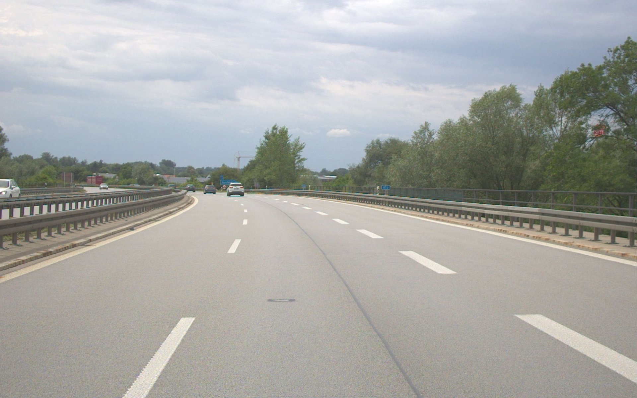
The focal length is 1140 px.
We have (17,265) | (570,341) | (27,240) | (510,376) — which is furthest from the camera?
(27,240)

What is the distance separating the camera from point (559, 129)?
76577mm

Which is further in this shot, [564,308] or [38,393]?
[564,308]

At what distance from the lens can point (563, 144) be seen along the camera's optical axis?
65.6 metres

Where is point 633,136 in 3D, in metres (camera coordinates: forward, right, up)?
(64.04, 17.87, 3.27)

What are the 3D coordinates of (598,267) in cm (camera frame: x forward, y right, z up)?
(1913, 474, -121)

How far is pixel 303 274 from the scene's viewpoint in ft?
60.0

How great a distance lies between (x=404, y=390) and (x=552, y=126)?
69784 millimetres

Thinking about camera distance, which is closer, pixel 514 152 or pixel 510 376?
pixel 510 376

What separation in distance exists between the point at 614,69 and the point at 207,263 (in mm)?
52488

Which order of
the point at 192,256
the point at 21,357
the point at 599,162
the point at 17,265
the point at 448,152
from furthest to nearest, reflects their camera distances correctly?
the point at 448,152, the point at 599,162, the point at 192,256, the point at 17,265, the point at 21,357

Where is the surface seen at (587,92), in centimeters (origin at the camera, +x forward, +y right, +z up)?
(6779, 1619, 608)

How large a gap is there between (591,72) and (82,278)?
54.2 m

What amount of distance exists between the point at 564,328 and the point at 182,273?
8586 millimetres

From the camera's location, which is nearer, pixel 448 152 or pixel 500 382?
pixel 500 382

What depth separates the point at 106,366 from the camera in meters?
9.22

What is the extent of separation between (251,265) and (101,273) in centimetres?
284

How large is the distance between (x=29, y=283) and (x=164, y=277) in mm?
2090

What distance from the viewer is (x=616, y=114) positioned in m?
72.3

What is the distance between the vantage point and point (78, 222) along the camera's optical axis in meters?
31.7

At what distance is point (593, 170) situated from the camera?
209 ft

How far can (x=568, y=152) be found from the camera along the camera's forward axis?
216 feet

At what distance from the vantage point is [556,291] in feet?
49.9
